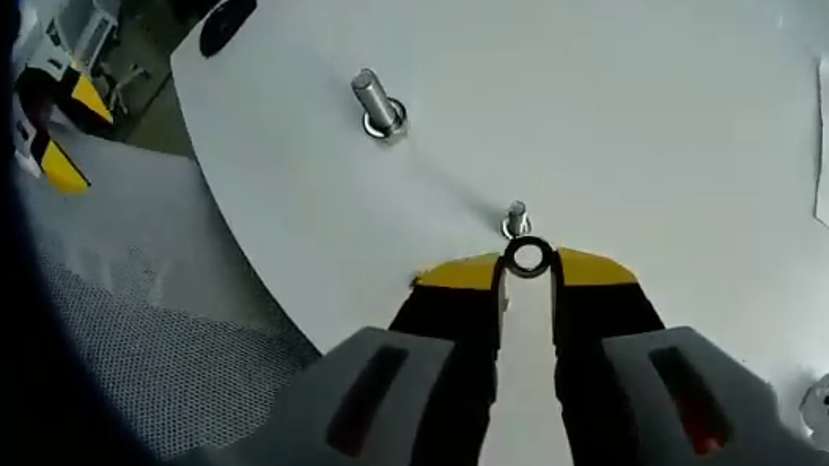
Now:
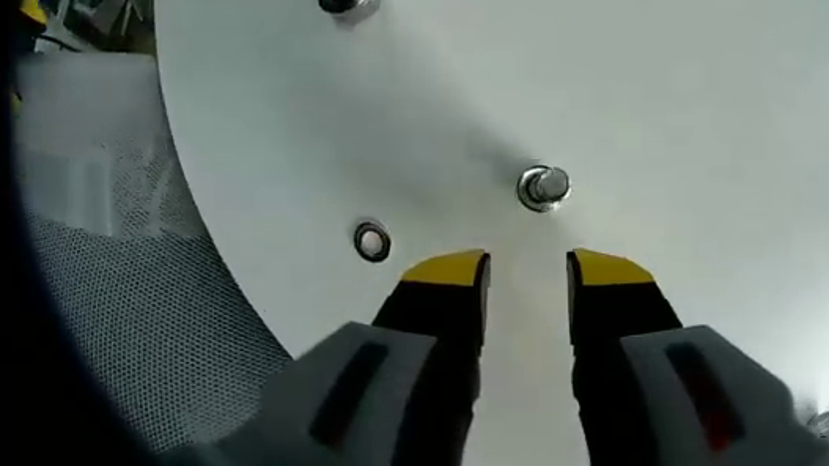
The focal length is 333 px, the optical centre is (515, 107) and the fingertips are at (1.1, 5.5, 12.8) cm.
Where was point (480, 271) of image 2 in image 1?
[498, 275]
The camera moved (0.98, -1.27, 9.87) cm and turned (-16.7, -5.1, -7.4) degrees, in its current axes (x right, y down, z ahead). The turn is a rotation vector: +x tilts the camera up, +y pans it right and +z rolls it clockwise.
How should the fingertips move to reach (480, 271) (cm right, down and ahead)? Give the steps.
Match in image 1: (498, 275)
Lens distortion: too large to triangulate
Depth by eye ≈ 9.0 cm
Right of the camera ≈ -1.0 cm
Down from the camera ≈ 4.9 cm
From the fingertips = (right, down, depth) - fingertips = (-1.0, 4.9, 9.0) - (1.1, 5.5, 12.8) = (-2.1, -0.6, -3.8) cm
Between the fingers? maybe
